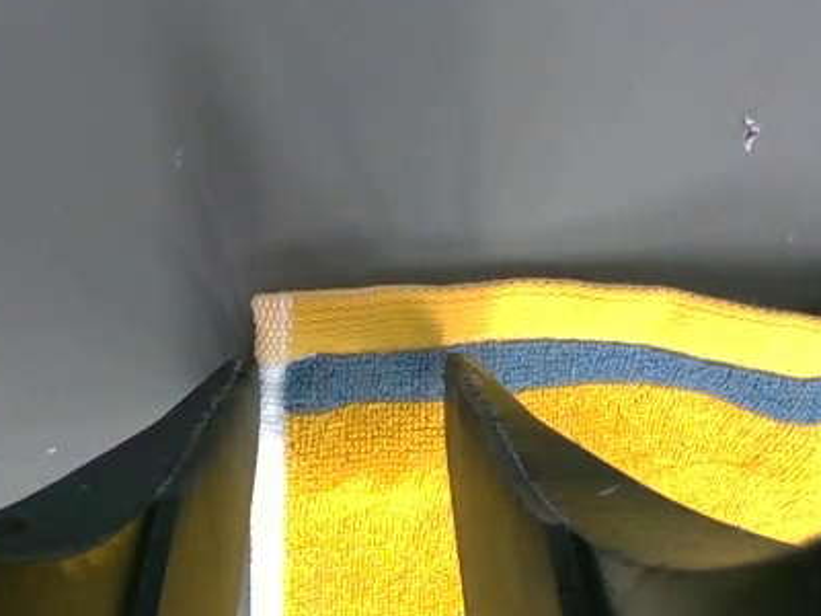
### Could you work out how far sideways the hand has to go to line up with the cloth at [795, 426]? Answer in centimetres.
right by 10.2

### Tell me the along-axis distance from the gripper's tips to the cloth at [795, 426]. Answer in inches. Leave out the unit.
0.4

